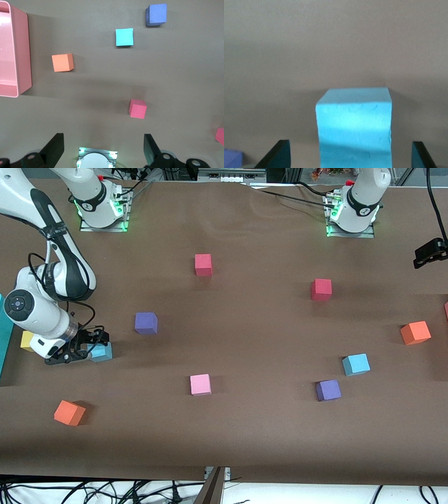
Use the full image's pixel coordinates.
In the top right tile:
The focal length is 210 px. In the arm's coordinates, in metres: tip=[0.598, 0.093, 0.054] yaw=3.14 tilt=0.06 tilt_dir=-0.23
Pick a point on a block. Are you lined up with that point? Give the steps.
Block: pixel (354, 128)
Going straight down, the gripper lands at: (353, 144)
Offset right in the image ≈ 0.001 m
Offset up in the image ≈ 0.013 m
Image right, in the arm's axes = (cos(yaw), sin(yaw)) = (cos(3.14), sin(3.14)) = (-1.000, 0.002)
Image up, in the arm's axes = (-sin(yaw), cos(yaw)) = (-0.002, -1.000)
Move = offset right × image right + offset up × image up = 0.001 × (-1.000, 0.002) + 0.013 × (-0.002, -1.000) = (-0.001, -0.013) m
Goal = tip + move = (0.598, 0.093) + (-0.001, -0.013) = (0.597, 0.080) m
Distance to move = √((-0.001)² + (-0.013)²) = 0.013 m
Lined up (within 0.02 m)? 0.013 < 0.02, so yes
